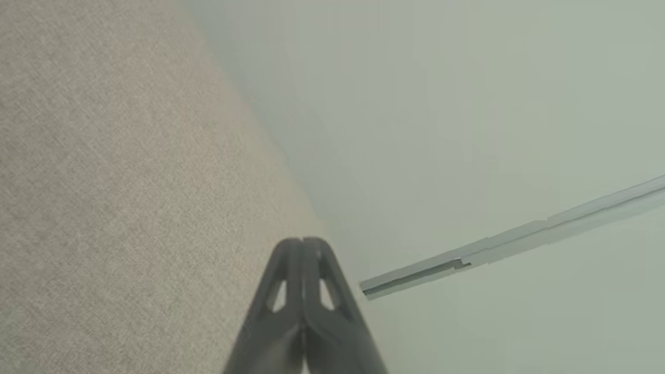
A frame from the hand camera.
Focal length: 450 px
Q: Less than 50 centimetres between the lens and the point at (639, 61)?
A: no
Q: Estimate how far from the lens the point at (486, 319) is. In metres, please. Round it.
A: 1.11 metres
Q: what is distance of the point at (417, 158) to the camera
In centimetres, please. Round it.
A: 89 centimetres
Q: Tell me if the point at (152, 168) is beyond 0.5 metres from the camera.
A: no
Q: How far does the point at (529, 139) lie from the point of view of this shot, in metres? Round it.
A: 0.87 metres
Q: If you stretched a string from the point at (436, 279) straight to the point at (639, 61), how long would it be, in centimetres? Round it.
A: 57 centimetres
